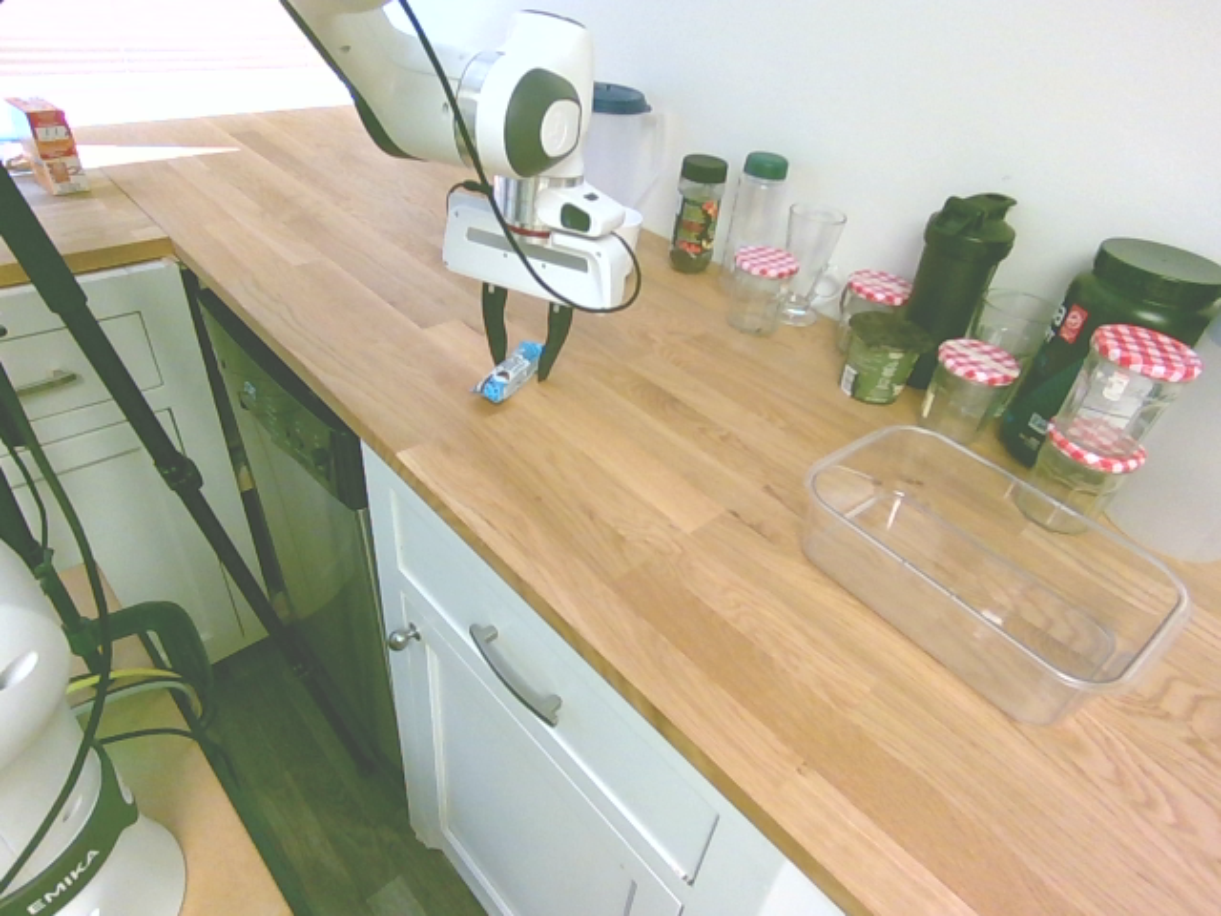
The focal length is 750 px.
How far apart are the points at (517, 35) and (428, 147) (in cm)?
11.9
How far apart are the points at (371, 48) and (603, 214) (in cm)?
24.1
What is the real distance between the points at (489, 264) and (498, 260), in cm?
1.3
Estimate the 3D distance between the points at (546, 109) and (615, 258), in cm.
17.0
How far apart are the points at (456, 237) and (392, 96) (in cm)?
18.9
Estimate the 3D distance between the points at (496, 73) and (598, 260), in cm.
19.1
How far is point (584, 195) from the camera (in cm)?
72.5
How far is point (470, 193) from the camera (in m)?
0.770
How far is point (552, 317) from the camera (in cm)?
78.4
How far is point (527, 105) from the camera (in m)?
0.584
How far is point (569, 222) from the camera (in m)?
0.707
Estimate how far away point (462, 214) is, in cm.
76.7
